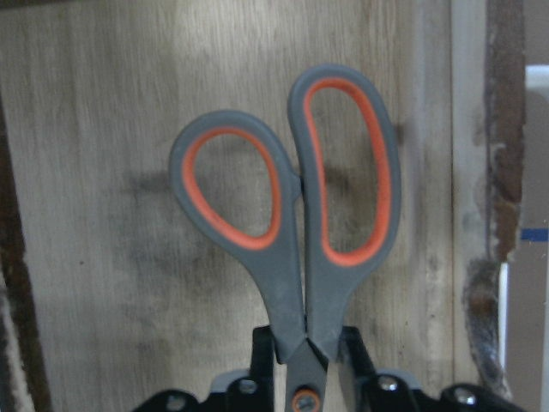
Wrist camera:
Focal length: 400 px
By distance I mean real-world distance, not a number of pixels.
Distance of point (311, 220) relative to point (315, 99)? 0.069 meters.
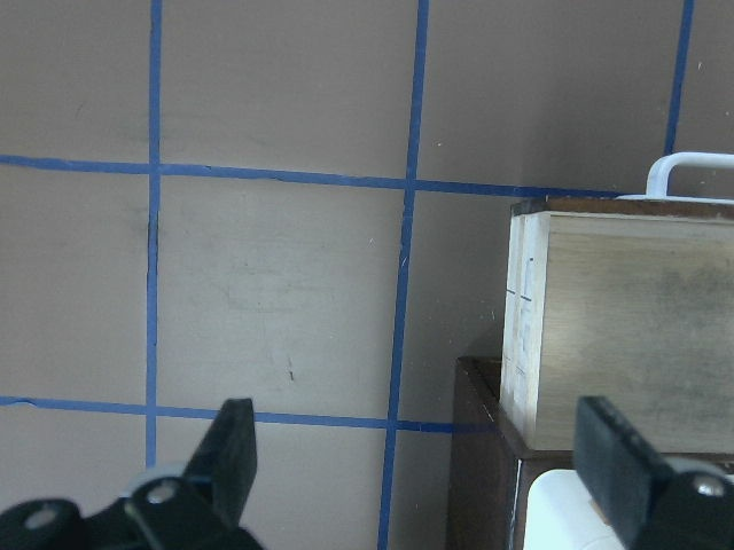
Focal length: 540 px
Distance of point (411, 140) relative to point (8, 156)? 0.376 meters.
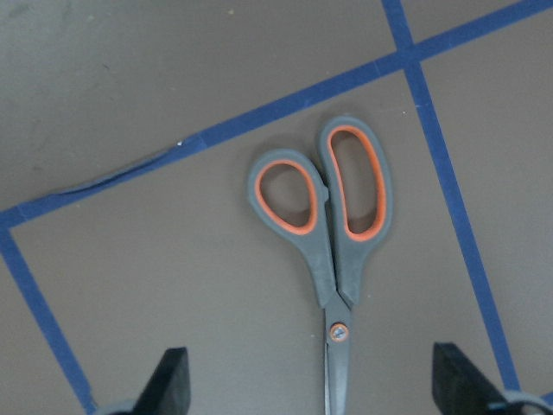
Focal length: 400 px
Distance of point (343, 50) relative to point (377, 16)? 0.025 meters.
